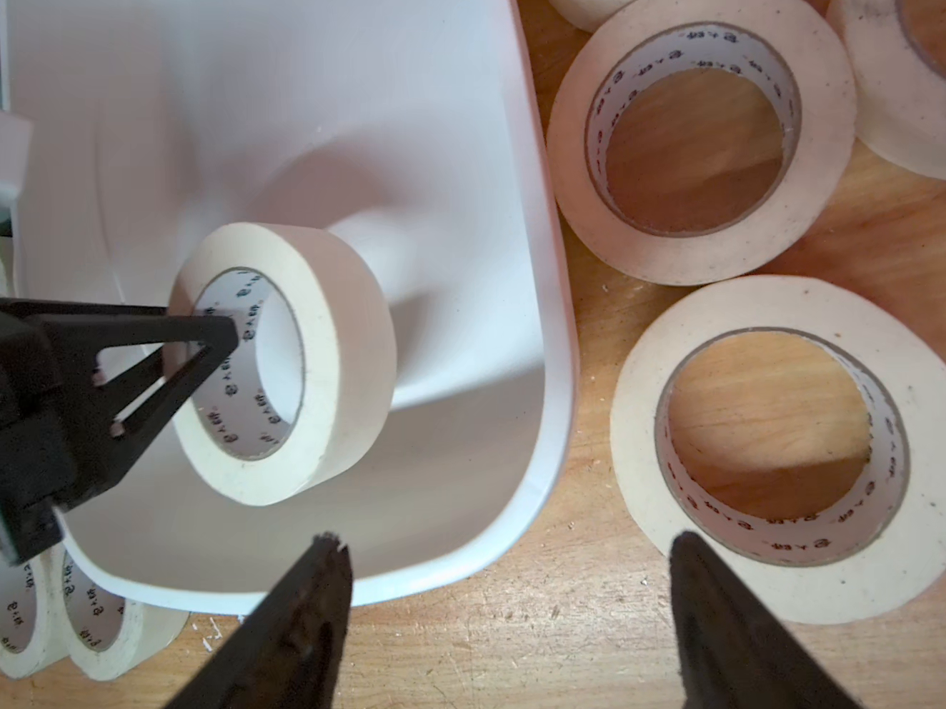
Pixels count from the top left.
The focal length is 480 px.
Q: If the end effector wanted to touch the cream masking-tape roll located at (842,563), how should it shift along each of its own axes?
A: Right 11.5 centimeters, then down 6.6 centimeters, then forward 4.8 centimeters.
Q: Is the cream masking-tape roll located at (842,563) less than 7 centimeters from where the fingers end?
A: No.
